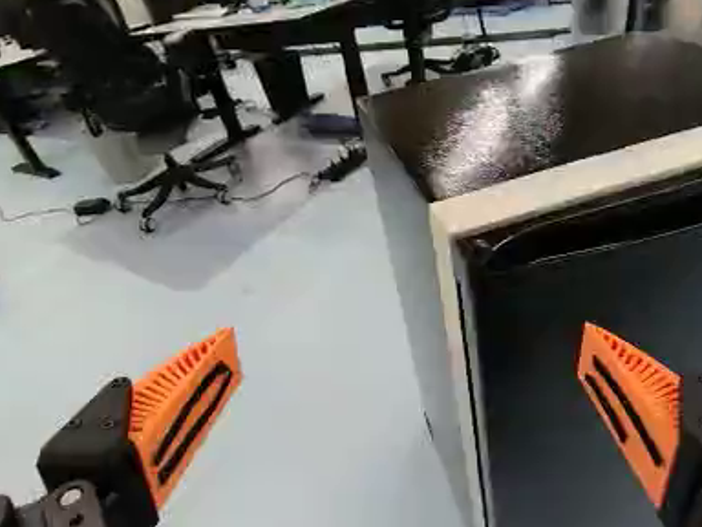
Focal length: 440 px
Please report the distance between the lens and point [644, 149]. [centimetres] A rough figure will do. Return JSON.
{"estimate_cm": 34}

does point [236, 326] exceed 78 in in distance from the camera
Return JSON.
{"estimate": false}

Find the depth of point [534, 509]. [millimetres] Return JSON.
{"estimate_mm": 499}

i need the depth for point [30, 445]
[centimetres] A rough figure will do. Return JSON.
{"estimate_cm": 135}

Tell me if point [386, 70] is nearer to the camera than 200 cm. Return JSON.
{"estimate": false}

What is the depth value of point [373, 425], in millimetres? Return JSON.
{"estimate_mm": 1099}

